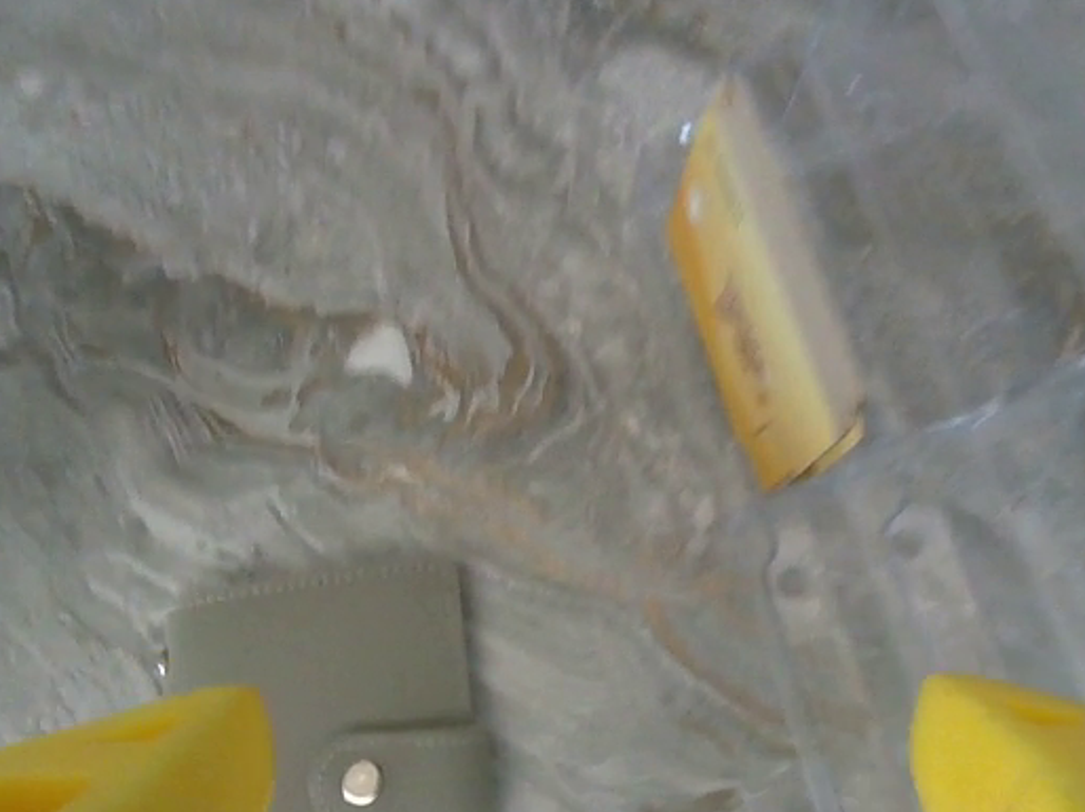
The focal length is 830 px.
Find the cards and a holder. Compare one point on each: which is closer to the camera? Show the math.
Cards: at (760, 336), depth ≈ 19.1 cm
Holder: at (338, 694), depth ≈ 21.6 cm
Compare the depths: 19.1 < 21.6
Closer: cards
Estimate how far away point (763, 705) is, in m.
0.20
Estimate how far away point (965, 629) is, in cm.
20.2
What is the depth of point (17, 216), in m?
0.28
